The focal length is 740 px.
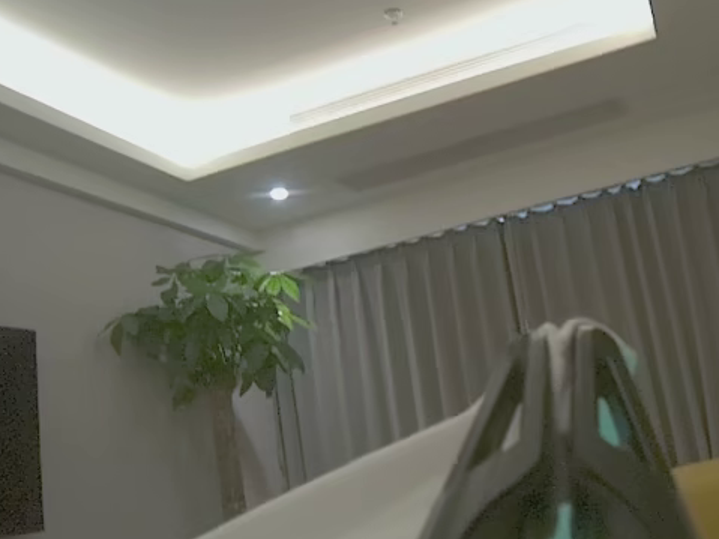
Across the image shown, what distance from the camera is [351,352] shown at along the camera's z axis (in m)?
4.098

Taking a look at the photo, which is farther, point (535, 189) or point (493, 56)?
point (535, 189)

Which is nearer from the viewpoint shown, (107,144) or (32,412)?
(32,412)

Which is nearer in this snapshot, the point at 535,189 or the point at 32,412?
the point at 32,412

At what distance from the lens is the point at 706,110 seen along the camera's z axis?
335.6cm

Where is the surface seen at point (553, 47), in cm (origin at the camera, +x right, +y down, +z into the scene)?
(78.8, -92.5, 300.5)

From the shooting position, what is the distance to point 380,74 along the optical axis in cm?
334.7

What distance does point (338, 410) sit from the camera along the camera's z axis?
407.4 centimetres

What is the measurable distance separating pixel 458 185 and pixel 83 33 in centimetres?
177.3

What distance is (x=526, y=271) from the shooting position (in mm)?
3700

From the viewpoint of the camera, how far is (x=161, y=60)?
3.237 metres

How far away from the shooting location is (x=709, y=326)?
10.545 ft

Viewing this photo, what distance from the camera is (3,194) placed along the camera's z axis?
323.2cm

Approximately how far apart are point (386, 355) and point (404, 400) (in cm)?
26.1

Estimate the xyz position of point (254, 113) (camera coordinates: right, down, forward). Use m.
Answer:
(-0.453, -0.709, 3.635)

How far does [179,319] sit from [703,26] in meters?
2.495

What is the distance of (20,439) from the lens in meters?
2.864

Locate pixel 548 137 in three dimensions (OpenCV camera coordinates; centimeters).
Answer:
(93.3, -66.8, 364.1)

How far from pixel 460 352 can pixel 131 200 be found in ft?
5.465

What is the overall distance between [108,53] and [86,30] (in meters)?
0.160

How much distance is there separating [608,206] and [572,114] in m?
0.495
